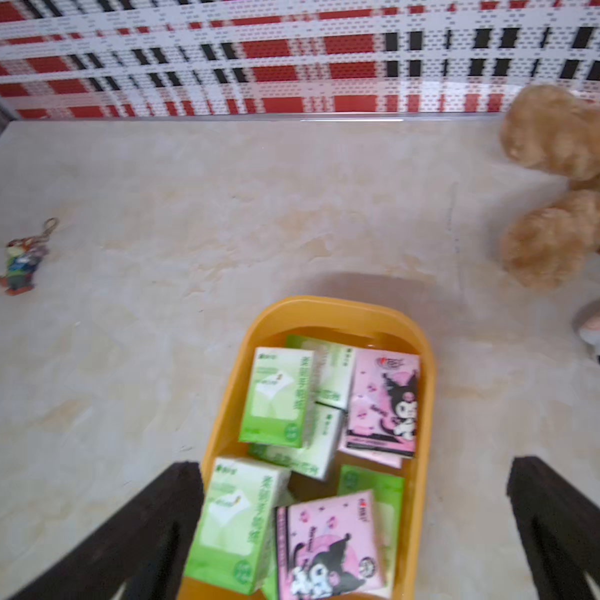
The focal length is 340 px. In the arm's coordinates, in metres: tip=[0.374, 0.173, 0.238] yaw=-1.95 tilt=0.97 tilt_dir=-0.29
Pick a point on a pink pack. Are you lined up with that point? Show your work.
Pink pack: at (329, 563)
Going straight down, the gripper lands at: (385, 490)
Error right in the picture ≈ -0.038 m
Error up in the picture ≈ -0.041 m
Picture right, in the arm's axes = (cos(yaw), sin(yaw)) = (cos(-1.95), sin(-1.95)) = (-0.370, -0.929)
Picture up, in the arm's axes = (-sin(yaw), cos(yaw)) = (0.929, -0.370)
Move = error right × picture right + error up × picture up = -0.038 × (-0.370, -0.929) + (-0.041) × (0.929, -0.370) = (-0.024, 0.050) m
New position = tip + move = (0.374, 0.173) + (-0.024, 0.050) = (0.350, 0.223) m
Distance to move = √((-0.024)² + 0.050²) = 0.055 m
Lined up (within 0.02 m)? 0.055 ≥ 0.02, so no
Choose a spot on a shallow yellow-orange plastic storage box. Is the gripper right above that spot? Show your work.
Shallow yellow-orange plastic storage box: at (366, 326)
Going straight down, the gripper lands at: (385, 490)
Error right in the picture ≈ -0.011 m
Error up in the picture ≈ 0.126 m
Picture right, in the arm's axes = (cos(yaw), sin(yaw)) = (cos(-1.95), sin(-1.95)) = (-0.370, -0.929)
Picture up, in the arm's axes = (-sin(yaw), cos(yaw)) = (0.929, -0.370)
Move = error right × picture right + error up × picture up = -0.011 × (-0.370, -0.929) + 0.126 × (0.929, -0.370) = (0.121, -0.036) m
New position = tip + move = (0.374, 0.173) + (0.121, -0.036) = (0.495, 0.137) m
Distance to move = √(0.121² + (-0.036)²) = 0.126 m
Lined up (within 0.02 m)? 0.126 ≥ 0.02, so no
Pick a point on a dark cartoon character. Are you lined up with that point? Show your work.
Dark cartoon character: at (403, 394)
Going straight down, the gripper lands at: (385, 490)
Error right in the picture ≈ 0.019 m
Error up in the picture ≈ 0.063 m
Picture right, in the arm's axes = (cos(yaw), sin(yaw)) = (cos(-1.95), sin(-1.95)) = (-0.370, -0.929)
Picture up, in the arm's axes = (-sin(yaw), cos(yaw)) = (0.929, -0.370)
Move = error right × picture right + error up × picture up = 0.019 × (-0.370, -0.929) + 0.063 × (0.929, -0.370) = (0.051, -0.041) m
New position = tip + move = (0.374, 0.173) + (0.051, -0.041) = (0.425, 0.132) m
Distance to move = √(0.051² + (-0.041)²) = 0.065 m
Lined up (within 0.02 m)? 0.065 ≥ 0.02, so no
